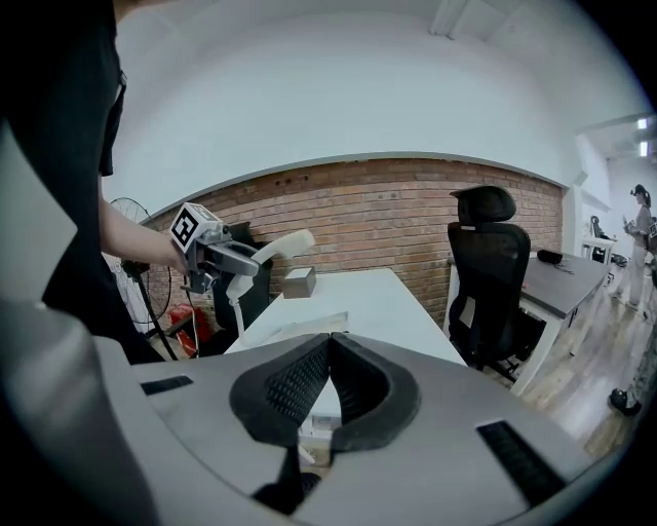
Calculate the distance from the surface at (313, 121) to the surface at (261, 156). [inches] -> about 14.9 inches
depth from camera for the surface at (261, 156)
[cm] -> about 81.0 centimeters
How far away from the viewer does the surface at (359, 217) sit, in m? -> about 0.962 meters
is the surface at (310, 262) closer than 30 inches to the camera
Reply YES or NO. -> NO
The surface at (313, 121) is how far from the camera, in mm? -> about 743 millimeters
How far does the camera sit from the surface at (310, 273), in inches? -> about 30.6 inches
